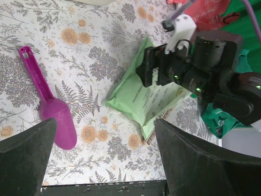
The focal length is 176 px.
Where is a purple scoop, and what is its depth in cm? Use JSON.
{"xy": [53, 110], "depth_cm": 34.0}
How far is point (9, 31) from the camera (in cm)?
34.4
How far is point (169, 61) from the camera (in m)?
0.379
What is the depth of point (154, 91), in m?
0.523
